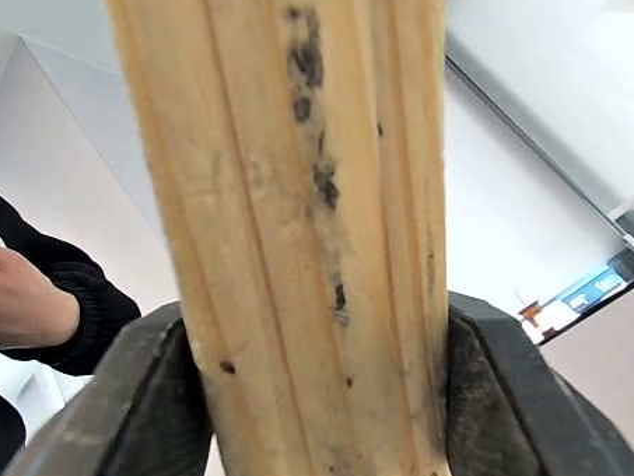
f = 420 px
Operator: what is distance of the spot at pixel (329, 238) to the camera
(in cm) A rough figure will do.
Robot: 7 cm.
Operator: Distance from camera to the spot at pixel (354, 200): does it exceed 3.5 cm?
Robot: Yep.
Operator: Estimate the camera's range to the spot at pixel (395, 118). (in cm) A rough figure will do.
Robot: 6 cm.
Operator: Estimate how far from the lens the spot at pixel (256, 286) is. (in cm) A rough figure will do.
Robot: 7 cm.
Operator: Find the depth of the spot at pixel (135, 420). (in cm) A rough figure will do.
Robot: 5 cm.
